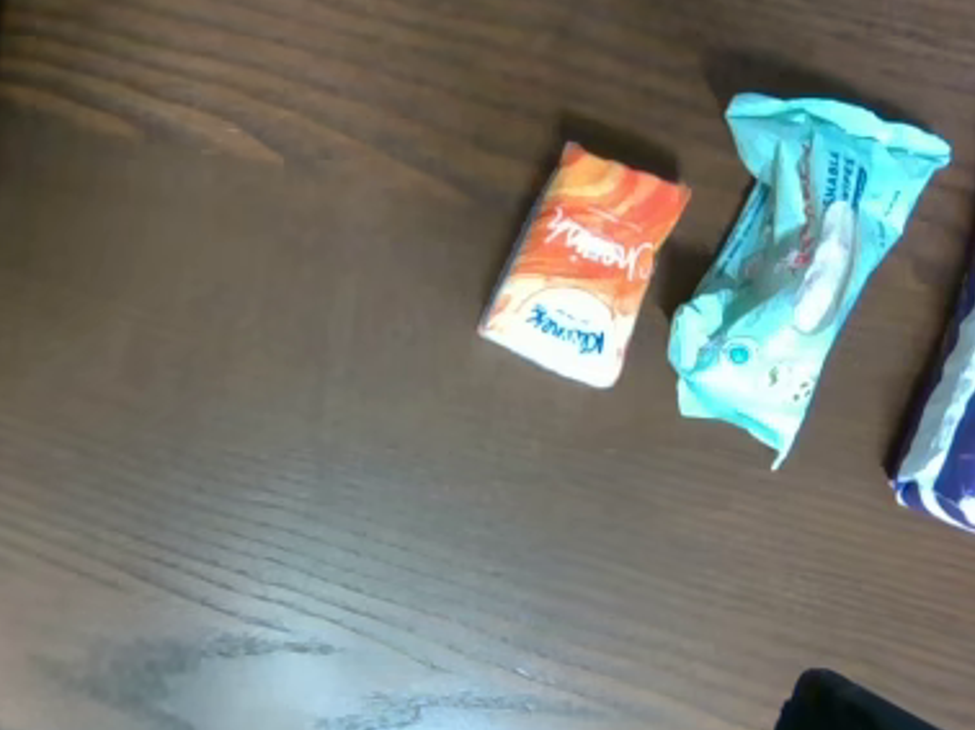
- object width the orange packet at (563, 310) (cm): 4.6
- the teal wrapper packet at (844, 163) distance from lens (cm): 27.1
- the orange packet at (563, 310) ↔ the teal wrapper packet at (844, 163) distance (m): 0.101
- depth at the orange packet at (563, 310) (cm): 28.6
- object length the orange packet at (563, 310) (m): 0.072
